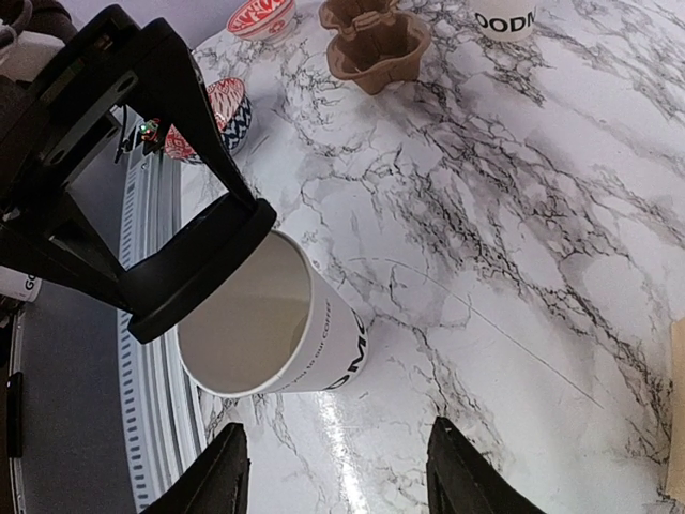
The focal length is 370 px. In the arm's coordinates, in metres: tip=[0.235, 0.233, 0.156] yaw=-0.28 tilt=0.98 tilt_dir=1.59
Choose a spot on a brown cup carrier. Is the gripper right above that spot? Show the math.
Brown cup carrier: at (379, 45)
Where the gripper would land: (427, 428)
Error right in the picture ≈ 0.003 m
Error up in the picture ≈ 0.370 m
Picture right, in the arm's axes = (cos(yaw), sin(yaw)) = (cos(-0.28), sin(-0.28)) = (0.961, -0.276)
Picture up, in the arm's axes = (-sin(yaw), cos(yaw)) = (0.276, 0.961)
Move = error right × picture right + error up × picture up = 0.003 × (0.961, -0.276) + 0.370 × (0.276, 0.961) = (0.105, 0.355) m
Goal = tip + move = (0.235, 0.233) + (0.105, 0.355) = (0.340, 0.588) m
Distance to move = √(0.105² + 0.355²) = 0.370 m
Lined up (within 0.02 m)? 0.370 ≥ 0.02, so no
